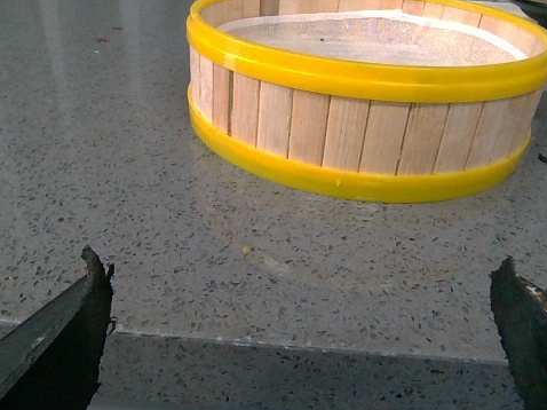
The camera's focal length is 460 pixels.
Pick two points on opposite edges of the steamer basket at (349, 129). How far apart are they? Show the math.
Real size ≈ 18.3 cm
Opposite edges: (192, 76), (534, 110)
Size in the image = √((534 − 192)² + (110 − 76)²) = 344 px
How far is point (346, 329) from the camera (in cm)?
16.0
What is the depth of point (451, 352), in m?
0.153
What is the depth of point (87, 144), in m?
0.266
